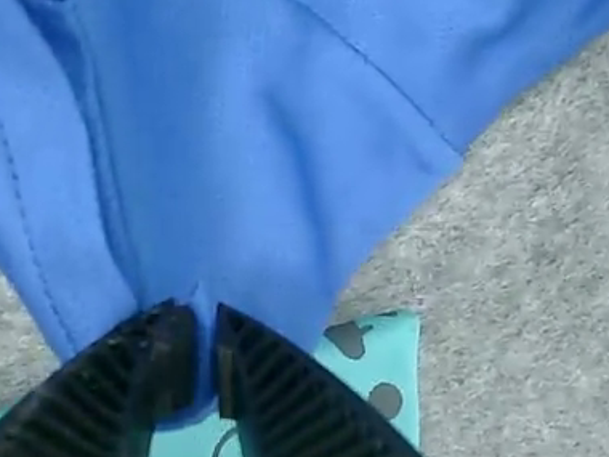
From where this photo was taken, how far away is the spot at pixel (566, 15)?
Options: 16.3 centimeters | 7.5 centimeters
16.3 centimeters
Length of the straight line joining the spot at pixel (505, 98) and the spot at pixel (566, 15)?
2.1 centimeters.
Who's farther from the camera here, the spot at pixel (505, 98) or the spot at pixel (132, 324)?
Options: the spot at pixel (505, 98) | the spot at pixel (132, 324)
the spot at pixel (505, 98)
